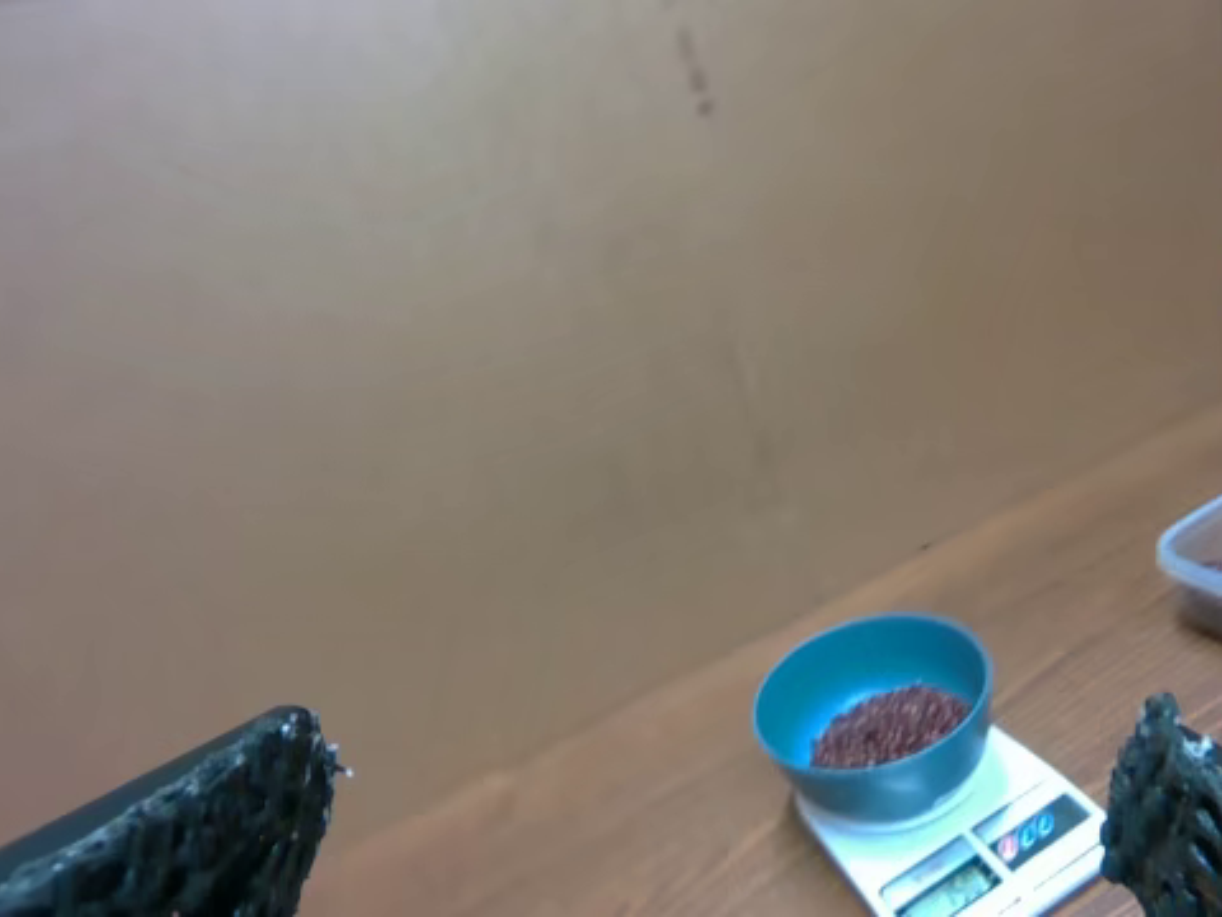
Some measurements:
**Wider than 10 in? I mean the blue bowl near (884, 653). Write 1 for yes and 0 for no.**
0

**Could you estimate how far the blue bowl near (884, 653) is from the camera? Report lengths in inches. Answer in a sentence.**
That's 25.4 in.

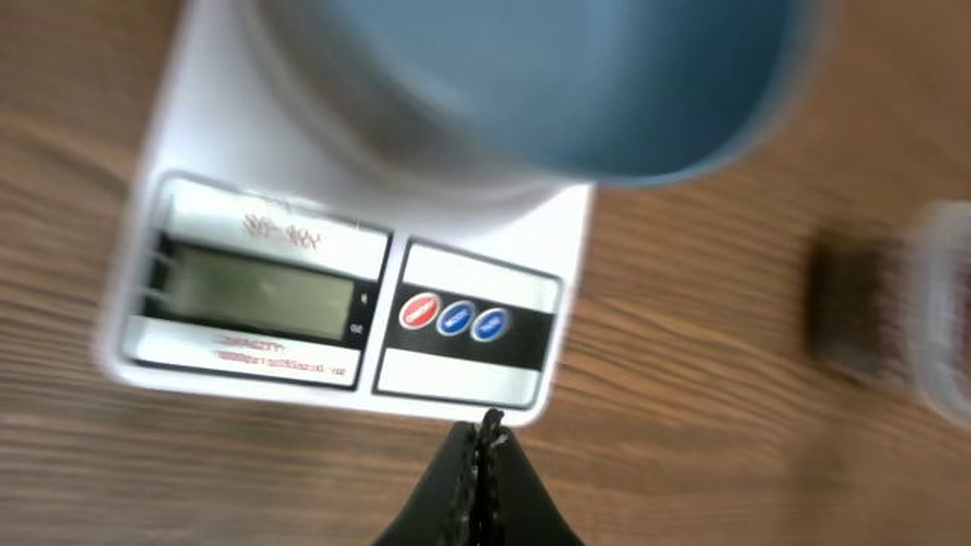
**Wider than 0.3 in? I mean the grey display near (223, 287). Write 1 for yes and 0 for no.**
1

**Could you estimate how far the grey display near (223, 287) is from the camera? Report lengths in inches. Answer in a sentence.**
That's 5.8 in.

